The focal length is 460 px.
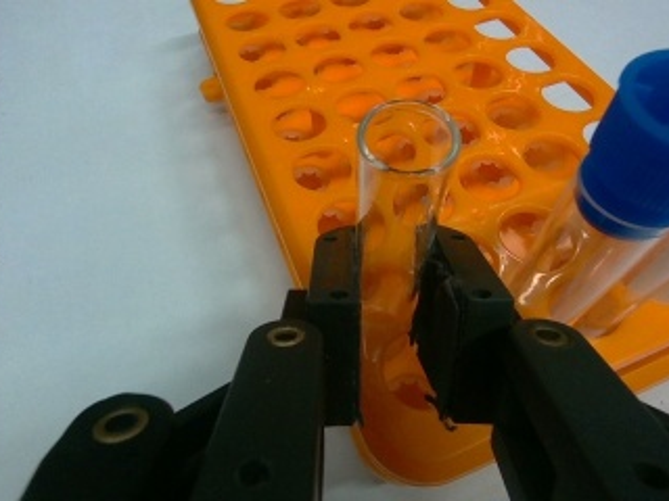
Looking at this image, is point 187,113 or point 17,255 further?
point 187,113

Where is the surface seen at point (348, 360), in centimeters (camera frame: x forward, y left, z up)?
(7.9, -0.2, -1.9)

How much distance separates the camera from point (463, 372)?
7.8cm

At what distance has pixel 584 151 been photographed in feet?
0.457

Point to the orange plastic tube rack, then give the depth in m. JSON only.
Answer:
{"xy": [490, 134], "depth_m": 0.144}

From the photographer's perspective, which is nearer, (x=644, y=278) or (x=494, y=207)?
(x=644, y=278)

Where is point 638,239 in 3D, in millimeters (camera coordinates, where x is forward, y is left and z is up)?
(61, -42, 2)

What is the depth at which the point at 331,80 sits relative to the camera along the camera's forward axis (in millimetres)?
165

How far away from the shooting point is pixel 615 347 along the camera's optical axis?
0.347 feet

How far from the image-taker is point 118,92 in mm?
243

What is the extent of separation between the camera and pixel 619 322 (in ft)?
0.350

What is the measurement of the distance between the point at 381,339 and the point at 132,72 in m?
0.231

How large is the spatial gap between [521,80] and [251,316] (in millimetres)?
129

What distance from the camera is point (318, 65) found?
6.69 inches

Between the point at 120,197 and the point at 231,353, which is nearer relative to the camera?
the point at 231,353

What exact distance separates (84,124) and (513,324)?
0.765 feet

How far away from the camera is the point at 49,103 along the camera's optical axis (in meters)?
0.242

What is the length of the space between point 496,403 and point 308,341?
0.115ft
